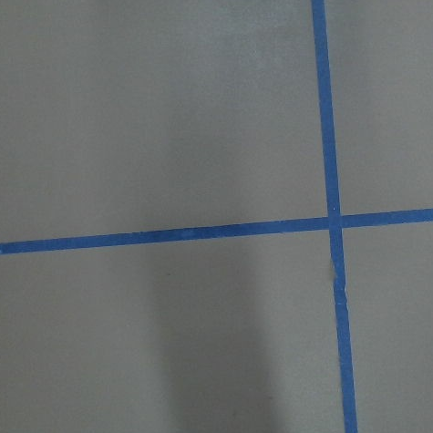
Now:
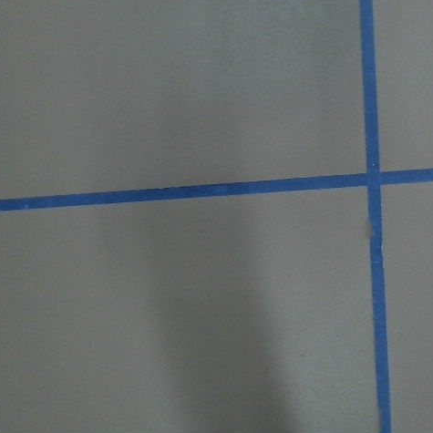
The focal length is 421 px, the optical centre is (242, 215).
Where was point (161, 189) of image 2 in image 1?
[130, 233]
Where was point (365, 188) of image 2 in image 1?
[327, 231]
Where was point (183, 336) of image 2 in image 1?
[152, 379]
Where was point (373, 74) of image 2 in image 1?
[331, 122]
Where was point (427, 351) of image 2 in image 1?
[393, 392]
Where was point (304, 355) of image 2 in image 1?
[271, 398]
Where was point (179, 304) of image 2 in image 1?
[148, 347]
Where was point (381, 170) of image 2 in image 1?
[341, 213]
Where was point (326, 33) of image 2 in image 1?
[286, 84]
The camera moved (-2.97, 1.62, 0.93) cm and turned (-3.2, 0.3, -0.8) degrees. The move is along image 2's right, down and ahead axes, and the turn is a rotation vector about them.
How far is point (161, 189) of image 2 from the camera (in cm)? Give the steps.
Same point in image 1: (130, 233)
Lens distortion: small
With the camera's turn undone = (130, 233) rotated by (3.2, -0.3, 0.8) degrees = (128, 208)
Shift in x = 128 − 161 = -33 px
Pixels from centre = 128 − 242 = -114 px
Depth = (focal length × move right − pixels from centre × move ahead) / shift = (421 × (-2.97) − (-114) × 0.93) / (-33) = (-1250.37 − (-106.02)) / (-33) = -1144.35 / (-33) = 34.7 cm
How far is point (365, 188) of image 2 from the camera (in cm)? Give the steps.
Same point in image 1: (327, 231)
Lens distortion: small
With the camera's turn undone = (327, 231) rotated by (3.2, -0.3, 0.8) degrees = (325, 209)
Shift in x = 325 − 365 = -40 px
Pixels from centre = 325 − 242 = 83 px
Depth = (focal length × move right − pixels from centre × move ahead) / shift = (421 × (-2.97) − 83 × 0.93) / (-40) = (-1250.37 − 77.19) / (-40) = -1327.56 / (-40) = 33.2 cm
